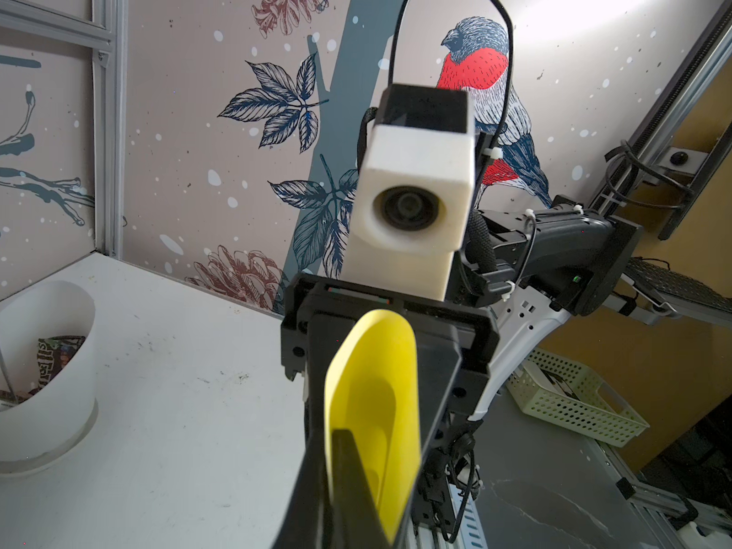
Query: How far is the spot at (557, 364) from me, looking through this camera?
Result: 37.7 inches
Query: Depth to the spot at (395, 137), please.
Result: 3.6 inches
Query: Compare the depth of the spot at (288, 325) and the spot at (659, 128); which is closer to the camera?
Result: The spot at (288, 325)
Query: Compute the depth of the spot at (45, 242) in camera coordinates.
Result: 22.2 inches
